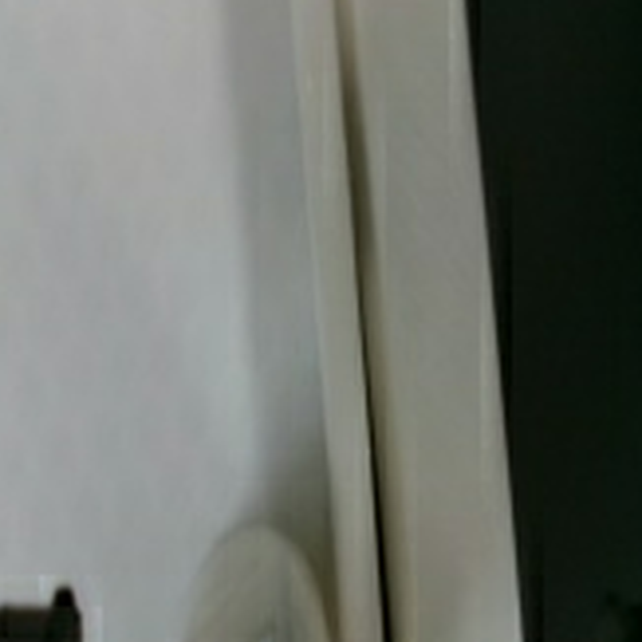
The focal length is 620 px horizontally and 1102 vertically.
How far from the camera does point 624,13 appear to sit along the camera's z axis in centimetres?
14.5

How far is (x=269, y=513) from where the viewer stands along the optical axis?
0.14m

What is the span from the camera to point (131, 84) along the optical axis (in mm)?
136

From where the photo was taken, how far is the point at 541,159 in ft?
0.47

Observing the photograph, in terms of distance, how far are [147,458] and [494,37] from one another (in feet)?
0.31

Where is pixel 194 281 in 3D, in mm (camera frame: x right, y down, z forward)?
(-28, -5, 138)

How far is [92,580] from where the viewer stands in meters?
0.14

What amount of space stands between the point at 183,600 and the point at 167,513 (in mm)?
12

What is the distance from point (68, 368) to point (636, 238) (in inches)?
5.13

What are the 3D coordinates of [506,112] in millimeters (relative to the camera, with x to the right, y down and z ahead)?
(42, -27, 144)

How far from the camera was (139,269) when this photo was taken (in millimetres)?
137

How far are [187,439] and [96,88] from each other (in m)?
0.05

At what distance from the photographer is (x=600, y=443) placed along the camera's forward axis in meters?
0.15

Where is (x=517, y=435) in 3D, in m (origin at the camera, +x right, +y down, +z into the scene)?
(0.046, 0.015, 0.146)

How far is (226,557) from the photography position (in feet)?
0.46

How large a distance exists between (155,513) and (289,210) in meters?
0.05

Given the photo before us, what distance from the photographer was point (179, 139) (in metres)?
0.14

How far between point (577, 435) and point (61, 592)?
0.12 metres
